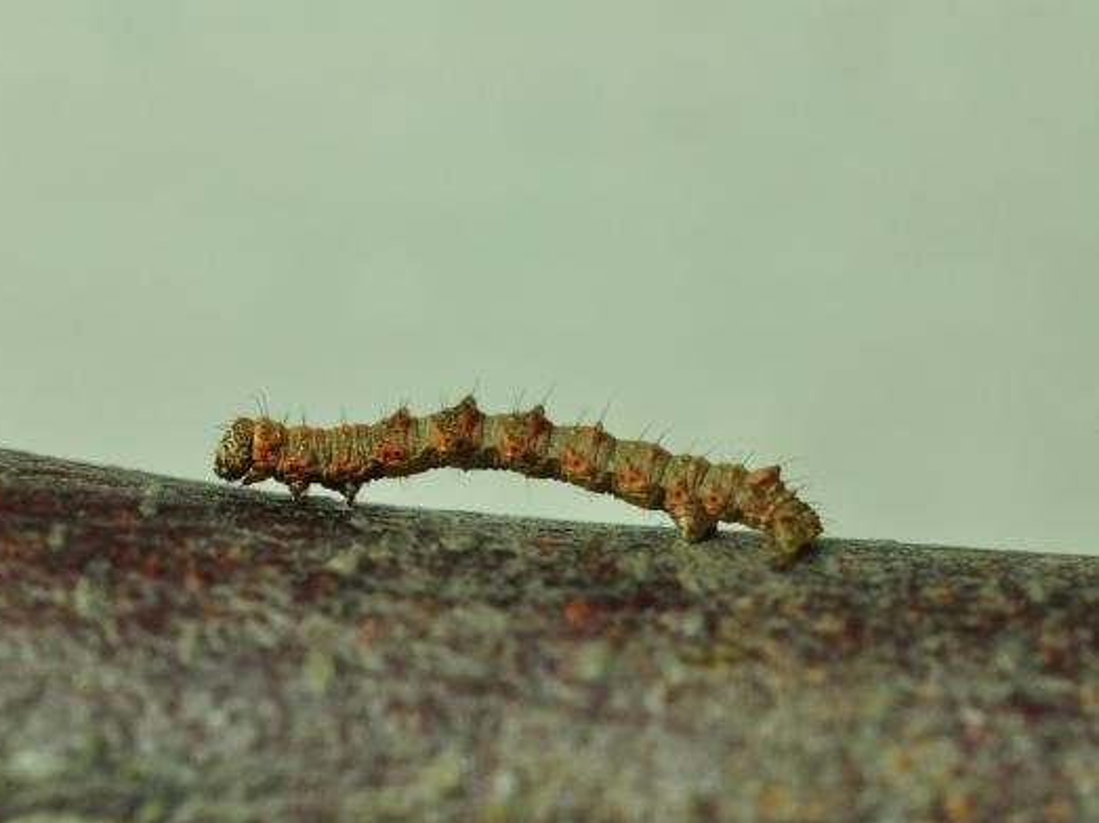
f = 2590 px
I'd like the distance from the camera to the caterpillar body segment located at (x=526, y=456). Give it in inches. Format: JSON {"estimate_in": 4.2}
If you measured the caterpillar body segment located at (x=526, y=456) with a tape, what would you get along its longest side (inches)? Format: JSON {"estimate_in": 0.9}
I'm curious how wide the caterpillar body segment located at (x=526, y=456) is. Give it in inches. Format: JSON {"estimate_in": 0.1}
